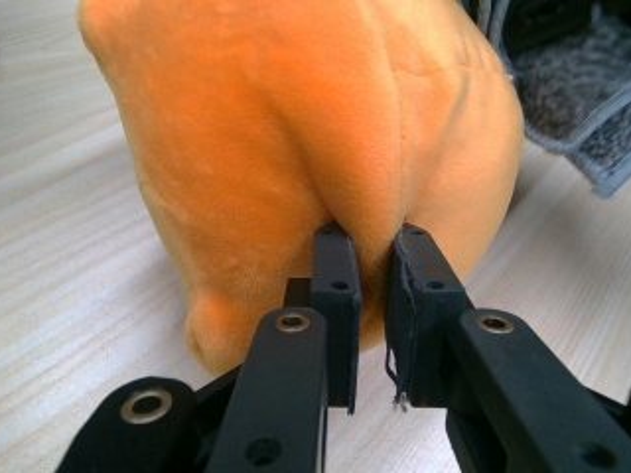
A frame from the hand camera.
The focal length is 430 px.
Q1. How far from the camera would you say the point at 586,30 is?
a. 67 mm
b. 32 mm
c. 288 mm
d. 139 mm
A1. d. 139 mm

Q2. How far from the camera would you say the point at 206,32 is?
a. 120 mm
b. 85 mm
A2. b. 85 mm

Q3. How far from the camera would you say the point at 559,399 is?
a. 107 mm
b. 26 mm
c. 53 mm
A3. c. 53 mm

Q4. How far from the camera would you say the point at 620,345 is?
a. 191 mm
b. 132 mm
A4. a. 191 mm

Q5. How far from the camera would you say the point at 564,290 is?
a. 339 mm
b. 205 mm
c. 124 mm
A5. b. 205 mm

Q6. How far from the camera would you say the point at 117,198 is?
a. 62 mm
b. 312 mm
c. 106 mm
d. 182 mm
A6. d. 182 mm

